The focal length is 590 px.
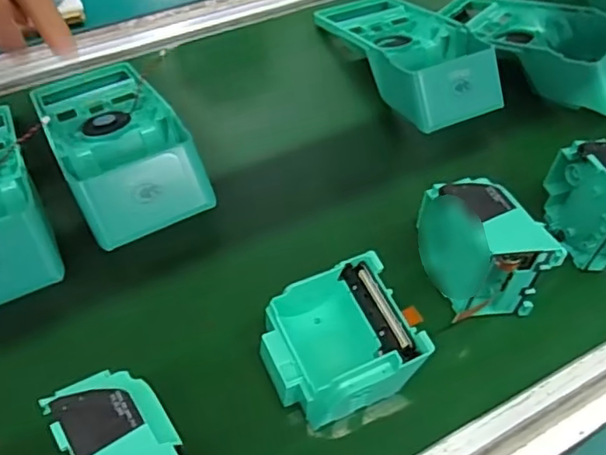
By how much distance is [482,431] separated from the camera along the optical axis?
318mm

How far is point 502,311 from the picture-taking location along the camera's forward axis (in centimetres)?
36.1

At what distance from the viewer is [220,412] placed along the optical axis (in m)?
0.33

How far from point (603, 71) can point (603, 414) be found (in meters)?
0.26

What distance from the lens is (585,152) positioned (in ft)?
1.14

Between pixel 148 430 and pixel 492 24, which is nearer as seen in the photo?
pixel 148 430

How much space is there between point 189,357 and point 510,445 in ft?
0.61

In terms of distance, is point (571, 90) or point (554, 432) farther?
point (571, 90)

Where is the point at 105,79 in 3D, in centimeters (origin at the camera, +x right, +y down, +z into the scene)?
(-15.7, -11.8, 48.2)

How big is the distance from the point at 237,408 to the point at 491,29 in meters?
0.39

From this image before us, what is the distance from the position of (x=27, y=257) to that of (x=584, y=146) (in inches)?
13.36

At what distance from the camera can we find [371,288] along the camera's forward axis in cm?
33.9

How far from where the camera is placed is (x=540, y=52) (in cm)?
45.4

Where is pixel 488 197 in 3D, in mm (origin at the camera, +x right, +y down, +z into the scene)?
(106, -17, 328)

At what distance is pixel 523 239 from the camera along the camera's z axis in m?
0.31

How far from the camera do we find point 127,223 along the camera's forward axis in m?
0.37

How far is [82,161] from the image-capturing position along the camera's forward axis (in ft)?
1.37

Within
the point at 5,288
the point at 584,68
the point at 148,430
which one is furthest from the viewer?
the point at 584,68

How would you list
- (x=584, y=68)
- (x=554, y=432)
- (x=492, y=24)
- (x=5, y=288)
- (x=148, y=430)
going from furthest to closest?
(x=492, y=24), (x=584, y=68), (x=5, y=288), (x=554, y=432), (x=148, y=430)

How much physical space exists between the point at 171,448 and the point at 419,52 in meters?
0.38

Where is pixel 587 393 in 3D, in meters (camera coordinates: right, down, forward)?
(0.165, 0.096, 0.327)

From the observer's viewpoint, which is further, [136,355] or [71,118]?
[71,118]

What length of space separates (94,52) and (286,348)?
0.34m
